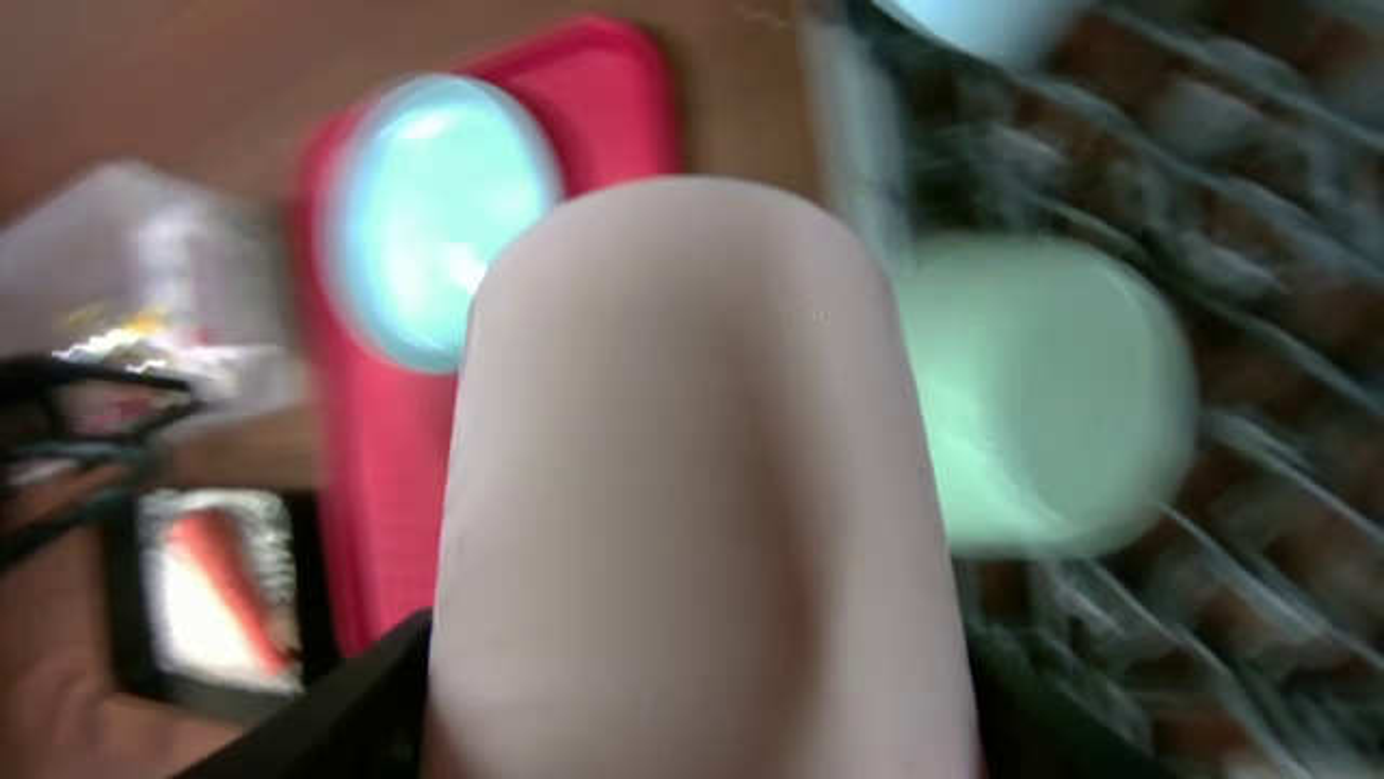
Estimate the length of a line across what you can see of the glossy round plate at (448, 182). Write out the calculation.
Real span ~ 18.8 cm
Edge pixels: (355, 330), (503, 90)
Span in pixels = sqrt((503 - 355)**2 + (330 - 90)**2) = 282 px
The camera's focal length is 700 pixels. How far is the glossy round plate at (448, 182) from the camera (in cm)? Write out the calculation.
Distance = focal length * real span / span in pixels = 700 * 18.8 / 282 = 46.7 cm
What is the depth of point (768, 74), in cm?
36.5
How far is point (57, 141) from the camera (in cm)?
67.8
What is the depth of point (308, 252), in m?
0.522
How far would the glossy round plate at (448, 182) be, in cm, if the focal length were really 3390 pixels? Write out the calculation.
Distance = focal length * real span / span in pixels = 3390 * 18.8 / 282 = 226.0 cm
